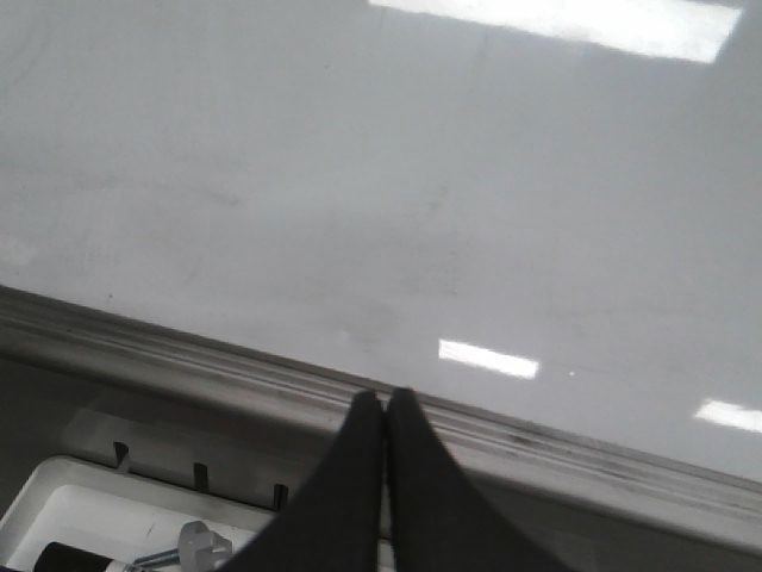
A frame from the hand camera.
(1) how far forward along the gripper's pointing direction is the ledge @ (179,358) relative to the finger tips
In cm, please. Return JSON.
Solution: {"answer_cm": 6.1}
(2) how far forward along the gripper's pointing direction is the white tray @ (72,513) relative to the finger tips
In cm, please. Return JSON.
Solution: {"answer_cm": 13.4}
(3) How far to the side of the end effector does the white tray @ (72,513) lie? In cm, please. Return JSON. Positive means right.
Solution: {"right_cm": -15.4}
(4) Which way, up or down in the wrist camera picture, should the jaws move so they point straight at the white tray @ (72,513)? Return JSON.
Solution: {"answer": "down"}
